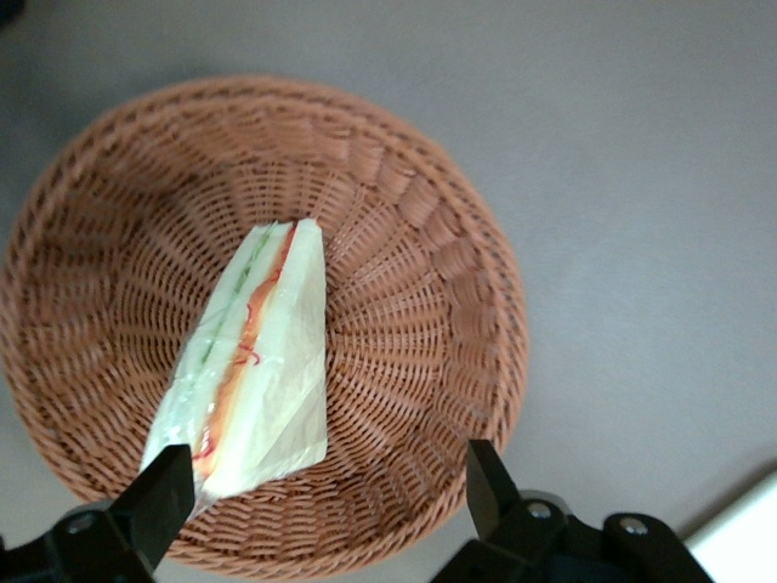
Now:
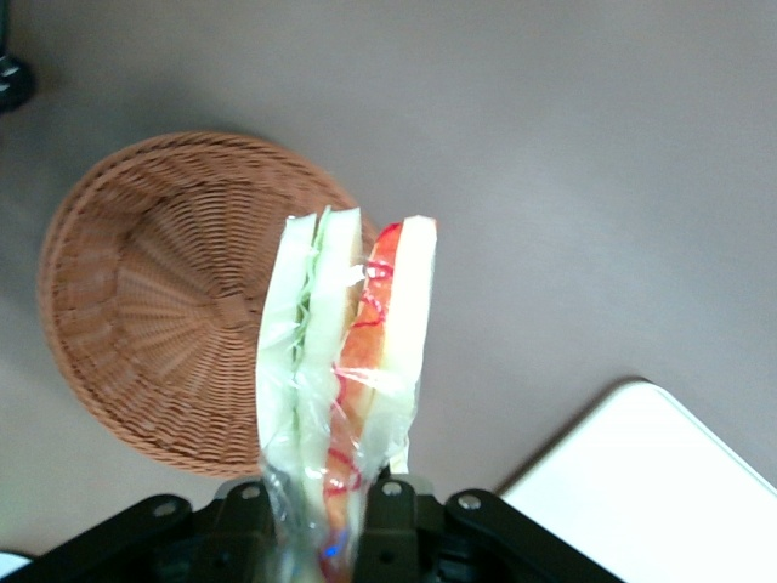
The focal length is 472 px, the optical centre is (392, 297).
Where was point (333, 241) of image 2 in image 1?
moved
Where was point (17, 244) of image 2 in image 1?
out of view
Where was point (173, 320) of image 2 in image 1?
hidden
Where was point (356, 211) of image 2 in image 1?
moved
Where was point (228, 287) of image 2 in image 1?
hidden
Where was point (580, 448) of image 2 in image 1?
[722, 551]
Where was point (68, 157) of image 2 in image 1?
[61, 109]
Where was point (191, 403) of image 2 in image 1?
hidden
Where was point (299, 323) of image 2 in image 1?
moved
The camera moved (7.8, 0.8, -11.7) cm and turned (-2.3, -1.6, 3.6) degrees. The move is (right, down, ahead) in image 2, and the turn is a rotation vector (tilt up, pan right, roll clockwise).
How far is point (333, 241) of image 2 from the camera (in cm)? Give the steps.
Match in image 1: it moved, so can't triangulate
Depth by eye ≈ 15.8 cm
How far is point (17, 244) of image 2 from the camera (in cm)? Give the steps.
Match in image 1: out of view, so can't triangulate
Depth by eye ≈ 42.0 cm
